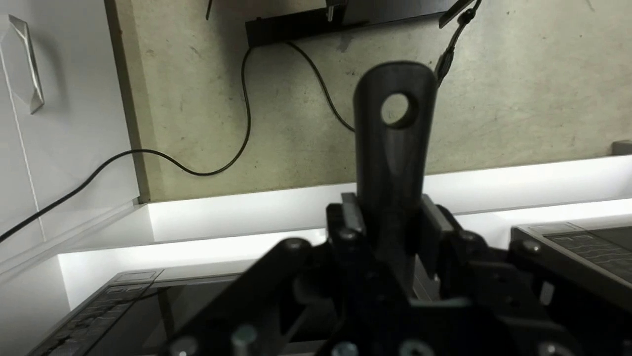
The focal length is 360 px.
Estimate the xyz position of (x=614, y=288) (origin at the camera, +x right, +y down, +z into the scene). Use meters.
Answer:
(0.084, 0.031, 0.101)

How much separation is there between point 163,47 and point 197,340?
1242 millimetres

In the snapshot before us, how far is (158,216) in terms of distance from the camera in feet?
3.725

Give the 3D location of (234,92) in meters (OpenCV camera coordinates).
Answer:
(-0.262, -0.277, 1.169)

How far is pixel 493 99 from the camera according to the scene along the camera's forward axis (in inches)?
44.26

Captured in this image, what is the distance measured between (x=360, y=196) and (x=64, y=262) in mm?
775

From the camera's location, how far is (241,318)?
0.089 metres

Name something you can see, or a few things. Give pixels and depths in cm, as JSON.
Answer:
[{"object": "handle", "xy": [393, 153], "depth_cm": 13.2}]

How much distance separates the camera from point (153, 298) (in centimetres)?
57.4

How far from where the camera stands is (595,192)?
1.048 meters

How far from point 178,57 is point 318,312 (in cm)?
97.5

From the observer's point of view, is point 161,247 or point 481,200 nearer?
point 161,247

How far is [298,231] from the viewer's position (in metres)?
0.691

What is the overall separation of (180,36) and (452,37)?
2.748ft

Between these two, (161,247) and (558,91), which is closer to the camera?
(161,247)

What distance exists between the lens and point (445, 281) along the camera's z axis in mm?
134

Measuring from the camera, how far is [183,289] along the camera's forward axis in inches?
23.58

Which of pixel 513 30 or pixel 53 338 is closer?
pixel 53 338
